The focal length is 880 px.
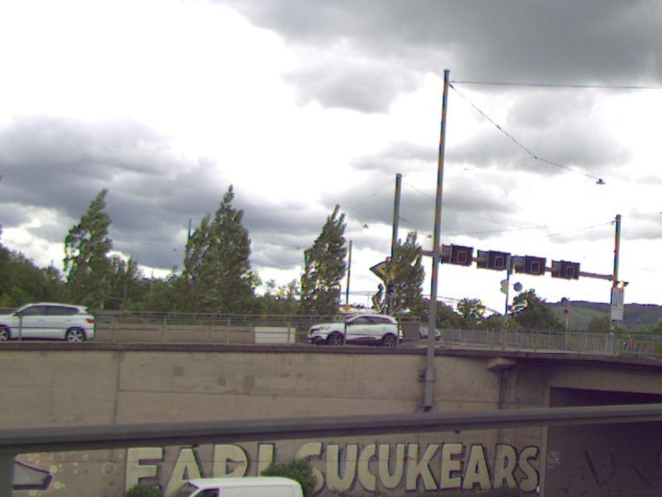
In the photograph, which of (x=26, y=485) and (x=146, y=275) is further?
(x=146, y=275)

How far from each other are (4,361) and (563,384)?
80.0ft

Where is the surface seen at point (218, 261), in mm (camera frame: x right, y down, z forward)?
(-5667, 668, 46868)

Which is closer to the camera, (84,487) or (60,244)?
(84,487)

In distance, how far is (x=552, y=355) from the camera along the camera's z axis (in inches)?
1585

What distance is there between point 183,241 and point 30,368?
49.8 feet

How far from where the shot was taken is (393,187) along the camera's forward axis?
58100 millimetres

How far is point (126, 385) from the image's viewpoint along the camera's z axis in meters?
33.4

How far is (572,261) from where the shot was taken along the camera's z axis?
63.6 meters

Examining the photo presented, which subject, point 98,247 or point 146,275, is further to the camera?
point 146,275

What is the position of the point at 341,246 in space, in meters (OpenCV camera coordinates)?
(0.72, -0.06, 49.36)

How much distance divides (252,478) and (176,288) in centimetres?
1870

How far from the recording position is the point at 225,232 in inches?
2080

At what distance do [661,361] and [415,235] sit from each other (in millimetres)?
19941

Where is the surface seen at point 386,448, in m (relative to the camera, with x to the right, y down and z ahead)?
(2.43, 8.22, 37.43)

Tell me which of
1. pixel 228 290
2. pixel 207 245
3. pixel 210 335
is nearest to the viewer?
pixel 210 335

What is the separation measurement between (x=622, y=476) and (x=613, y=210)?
93.1 feet

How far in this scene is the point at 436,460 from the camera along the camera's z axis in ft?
126

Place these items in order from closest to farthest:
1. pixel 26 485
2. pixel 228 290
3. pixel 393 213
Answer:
1. pixel 26 485
2. pixel 228 290
3. pixel 393 213

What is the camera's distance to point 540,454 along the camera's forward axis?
133 ft

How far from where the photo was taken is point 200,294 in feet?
149

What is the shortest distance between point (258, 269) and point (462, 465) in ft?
74.7

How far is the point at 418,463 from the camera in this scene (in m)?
38.1
